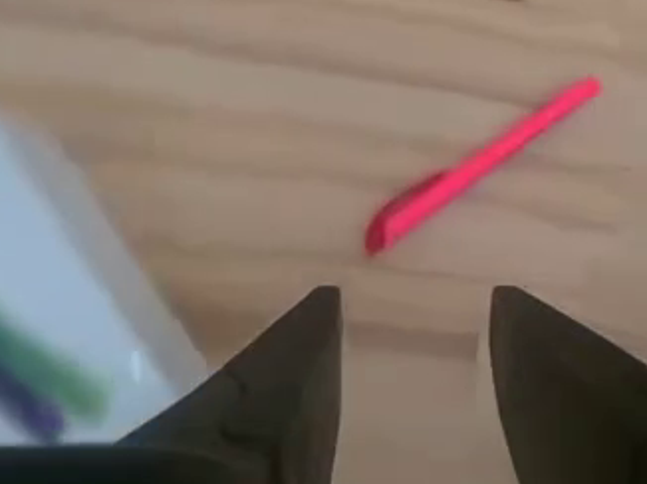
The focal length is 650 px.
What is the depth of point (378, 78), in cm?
31.0
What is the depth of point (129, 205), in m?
0.30
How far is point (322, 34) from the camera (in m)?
0.31
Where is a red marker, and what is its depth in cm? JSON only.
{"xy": [481, 167], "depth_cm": 30.8}
